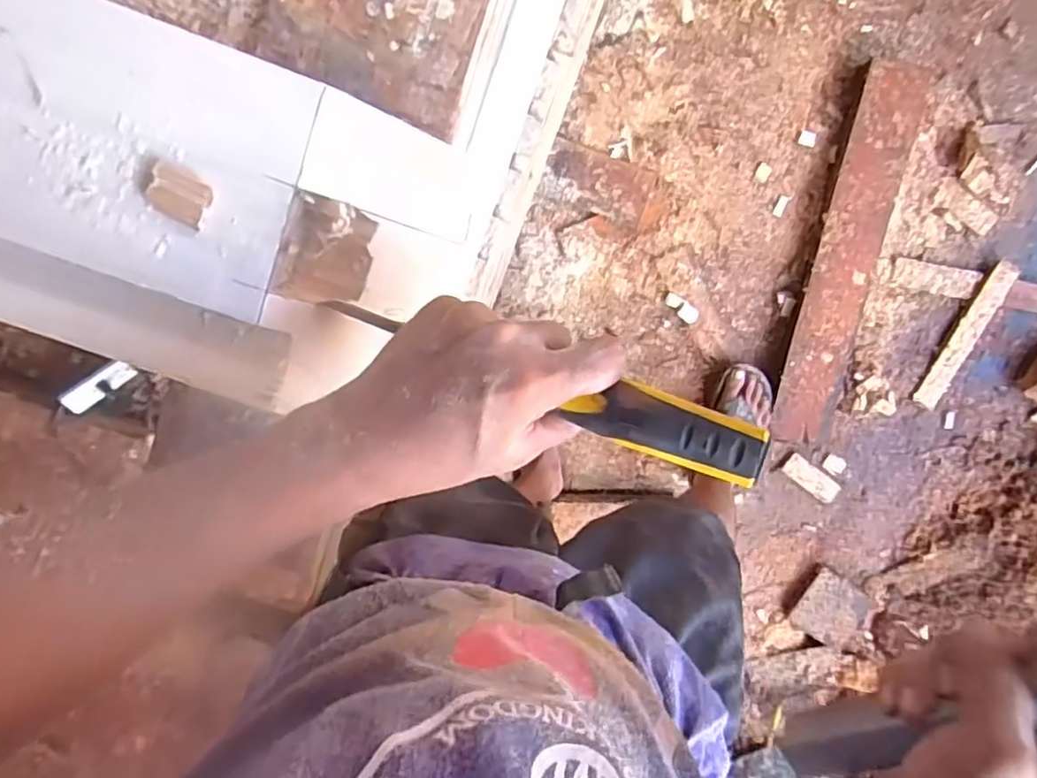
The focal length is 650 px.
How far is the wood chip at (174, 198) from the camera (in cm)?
31.5
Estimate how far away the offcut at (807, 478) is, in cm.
124.9
